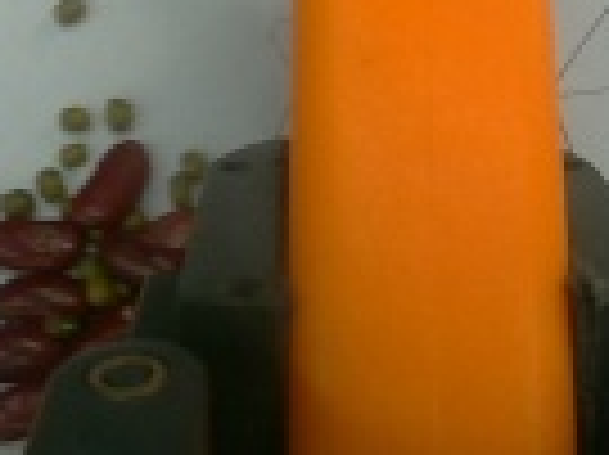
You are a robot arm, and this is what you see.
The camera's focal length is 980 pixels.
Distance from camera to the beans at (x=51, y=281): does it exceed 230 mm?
No

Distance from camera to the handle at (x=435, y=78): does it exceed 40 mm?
Yes

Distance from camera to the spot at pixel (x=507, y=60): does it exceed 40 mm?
Yes

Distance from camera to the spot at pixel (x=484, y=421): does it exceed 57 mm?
Yes

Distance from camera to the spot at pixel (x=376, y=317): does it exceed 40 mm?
Yes

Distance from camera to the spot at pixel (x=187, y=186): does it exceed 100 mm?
Yes

